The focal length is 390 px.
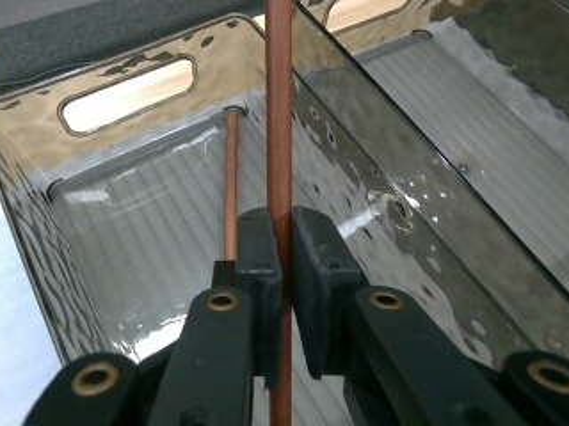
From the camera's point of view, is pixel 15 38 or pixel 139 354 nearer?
pixel 139 354

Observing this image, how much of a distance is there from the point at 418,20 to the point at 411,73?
0.051 m

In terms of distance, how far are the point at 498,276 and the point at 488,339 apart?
0.033 meters

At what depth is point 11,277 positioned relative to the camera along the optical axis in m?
0.211

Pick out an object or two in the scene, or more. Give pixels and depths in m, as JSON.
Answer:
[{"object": "copper-coloured chopstick", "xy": [280, 107], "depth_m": 0.091}]

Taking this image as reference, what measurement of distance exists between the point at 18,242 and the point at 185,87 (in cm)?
14.4

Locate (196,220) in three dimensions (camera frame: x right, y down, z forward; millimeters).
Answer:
(-56, 5, 240)

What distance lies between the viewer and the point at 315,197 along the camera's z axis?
25.0 centimetres

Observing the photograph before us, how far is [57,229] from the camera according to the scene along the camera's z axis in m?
0.221

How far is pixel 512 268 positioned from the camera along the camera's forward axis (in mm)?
180

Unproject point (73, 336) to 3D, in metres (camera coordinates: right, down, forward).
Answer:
(-0.086, 0.050, 0.149)

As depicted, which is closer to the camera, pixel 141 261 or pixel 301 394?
pixel 301 394

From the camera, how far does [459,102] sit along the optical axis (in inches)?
12.37

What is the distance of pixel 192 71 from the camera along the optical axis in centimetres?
23.7

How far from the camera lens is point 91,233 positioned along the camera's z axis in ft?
0.747

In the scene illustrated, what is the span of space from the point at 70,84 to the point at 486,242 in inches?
8.76

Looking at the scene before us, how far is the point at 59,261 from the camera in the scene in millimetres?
188
